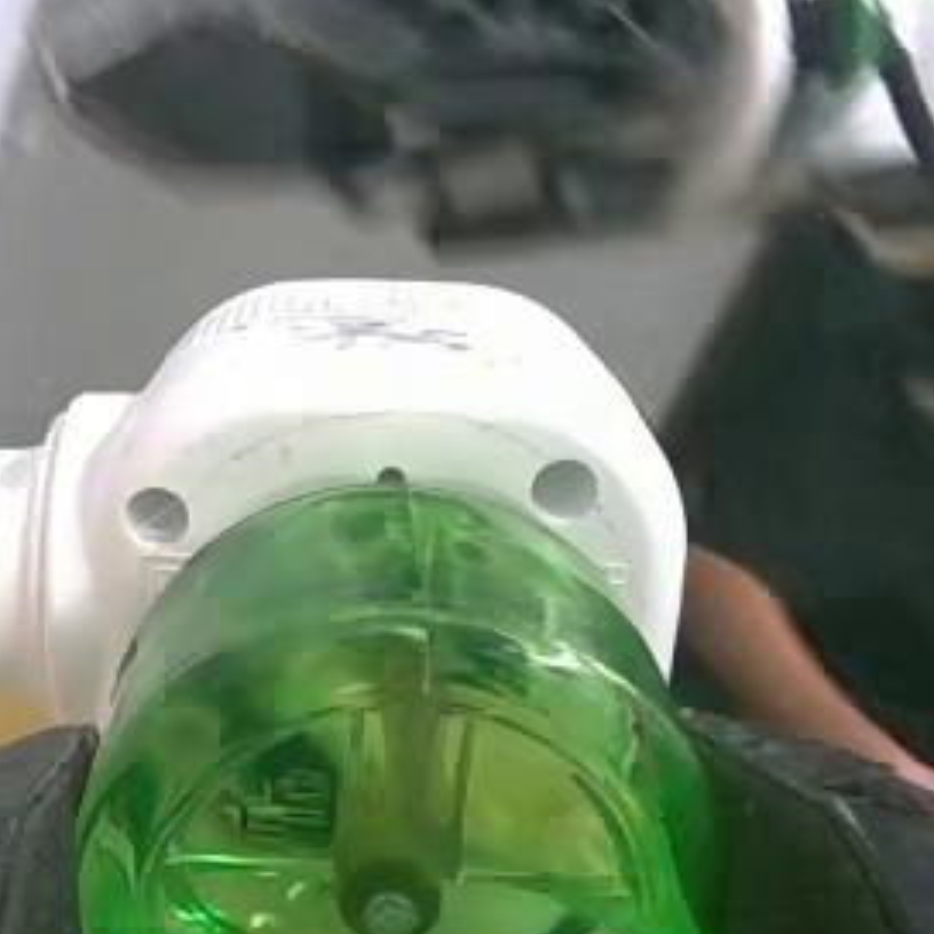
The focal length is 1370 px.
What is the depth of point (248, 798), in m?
0.087
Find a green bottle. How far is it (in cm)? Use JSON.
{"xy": [400, 856], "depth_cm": 8.7}
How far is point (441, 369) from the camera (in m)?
0.112
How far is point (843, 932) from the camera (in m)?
0.072
